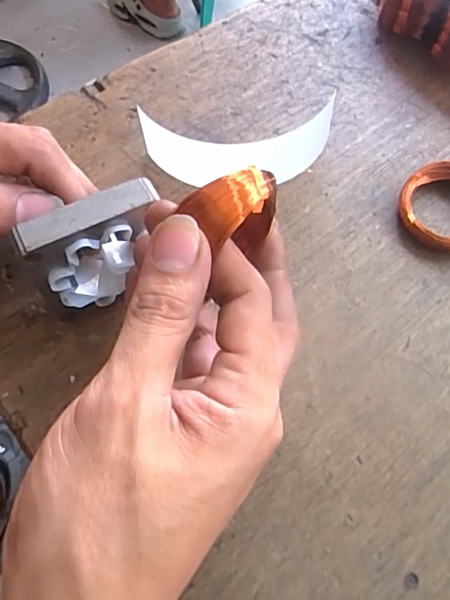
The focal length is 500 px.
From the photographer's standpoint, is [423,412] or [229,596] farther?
[423,412]

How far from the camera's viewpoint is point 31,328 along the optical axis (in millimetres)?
241

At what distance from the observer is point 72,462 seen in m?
0.139

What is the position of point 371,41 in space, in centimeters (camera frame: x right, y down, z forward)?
(10.5, -18.6, 33.9)

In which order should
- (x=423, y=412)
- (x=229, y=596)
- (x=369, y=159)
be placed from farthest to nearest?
(x=369, y=159), (x=423, y=412), (x=229, y=596)

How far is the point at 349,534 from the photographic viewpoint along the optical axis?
0.646ft

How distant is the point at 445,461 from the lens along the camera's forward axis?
0.684ft

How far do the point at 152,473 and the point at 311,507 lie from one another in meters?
0.091

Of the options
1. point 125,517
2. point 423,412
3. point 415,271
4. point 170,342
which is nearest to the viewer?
point 125,517

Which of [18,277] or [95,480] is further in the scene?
[18,277]

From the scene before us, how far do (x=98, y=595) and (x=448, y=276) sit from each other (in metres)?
0.207

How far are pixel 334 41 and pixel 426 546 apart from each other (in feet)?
1.043

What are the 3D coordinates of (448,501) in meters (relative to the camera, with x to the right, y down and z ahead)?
(0.091, 0.081, 0.201)

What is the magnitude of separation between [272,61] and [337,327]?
0.662 feet

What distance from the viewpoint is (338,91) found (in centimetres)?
31.6

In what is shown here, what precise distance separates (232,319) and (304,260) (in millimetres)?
101

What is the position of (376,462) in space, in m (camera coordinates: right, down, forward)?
(0.064, 0.068, 0.209)

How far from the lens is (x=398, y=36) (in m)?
0.338

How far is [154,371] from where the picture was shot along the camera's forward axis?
0.488 ft

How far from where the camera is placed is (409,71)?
324 mm

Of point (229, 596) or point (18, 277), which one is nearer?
point (229, 596)

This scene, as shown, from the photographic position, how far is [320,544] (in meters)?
0.196

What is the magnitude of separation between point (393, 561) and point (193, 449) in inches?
4.08
